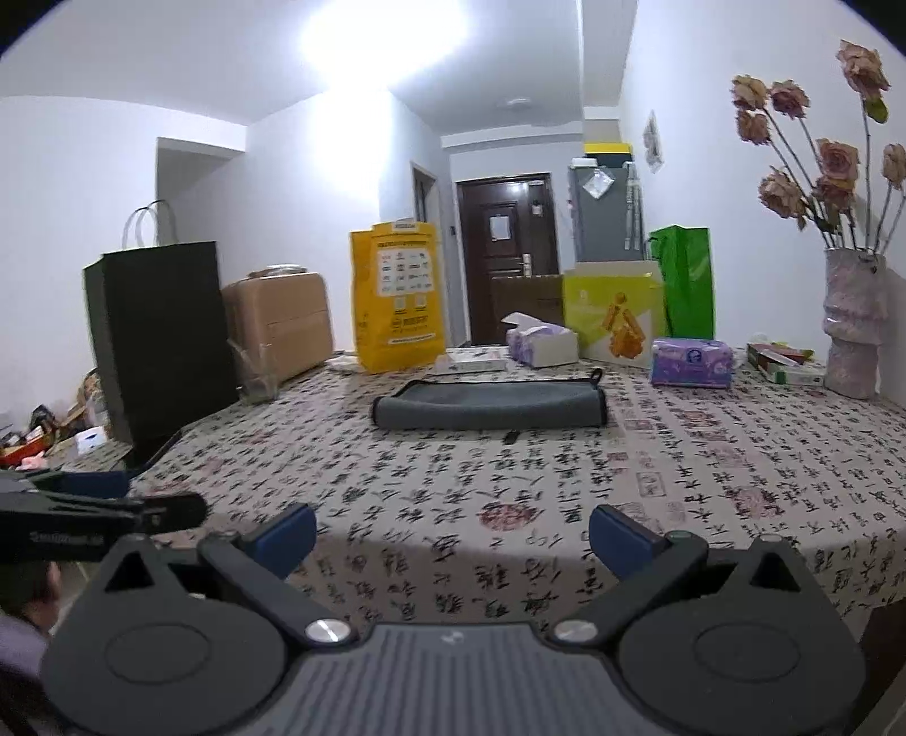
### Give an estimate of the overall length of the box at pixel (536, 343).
At full length, the box at pixel (536, 343) measures close to 159 millimetres.

